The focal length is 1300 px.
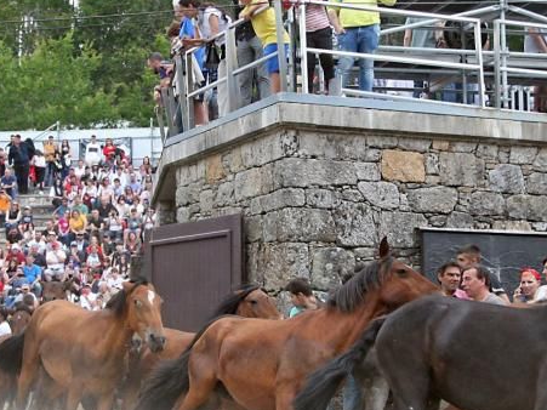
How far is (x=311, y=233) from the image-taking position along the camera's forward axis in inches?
496

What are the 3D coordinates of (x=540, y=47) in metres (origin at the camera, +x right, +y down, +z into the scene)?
(3.39, -2.00, 16.63)

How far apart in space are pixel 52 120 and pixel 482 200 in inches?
1529

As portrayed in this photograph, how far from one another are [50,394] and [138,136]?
83.3 feet

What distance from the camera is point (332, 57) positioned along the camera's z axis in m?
13.6

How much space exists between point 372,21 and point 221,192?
2.44 meters

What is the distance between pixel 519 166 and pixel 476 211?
0.73 m

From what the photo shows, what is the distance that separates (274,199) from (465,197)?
2040 millimetres

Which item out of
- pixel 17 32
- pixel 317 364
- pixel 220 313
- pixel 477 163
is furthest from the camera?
pixel 17 32

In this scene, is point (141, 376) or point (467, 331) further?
point (141, 376)

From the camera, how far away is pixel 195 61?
51.1 feet

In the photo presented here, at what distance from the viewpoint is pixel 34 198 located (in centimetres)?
3389

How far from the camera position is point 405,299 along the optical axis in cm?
943

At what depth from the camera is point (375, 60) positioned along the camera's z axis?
46.2 feet

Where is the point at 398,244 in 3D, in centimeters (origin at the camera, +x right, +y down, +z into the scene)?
(124, 39, 1296)

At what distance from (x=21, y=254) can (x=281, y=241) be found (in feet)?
52.0

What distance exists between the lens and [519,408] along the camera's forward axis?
7713 millimetres

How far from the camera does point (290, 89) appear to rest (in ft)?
42.5

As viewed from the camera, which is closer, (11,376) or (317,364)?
(317,364)

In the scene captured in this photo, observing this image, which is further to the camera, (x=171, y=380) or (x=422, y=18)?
(x=422, y=18)

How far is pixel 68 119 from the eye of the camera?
5106cm

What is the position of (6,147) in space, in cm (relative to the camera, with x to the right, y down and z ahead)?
(-755, -163, 3664)

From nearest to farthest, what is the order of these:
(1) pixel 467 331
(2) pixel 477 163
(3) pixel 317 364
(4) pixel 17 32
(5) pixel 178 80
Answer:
(1) pixel 467 331 → (3) pixel 317 364 → (2) pixel 477 163 → (5) pixel 178 80 → (4) pixel 17 32
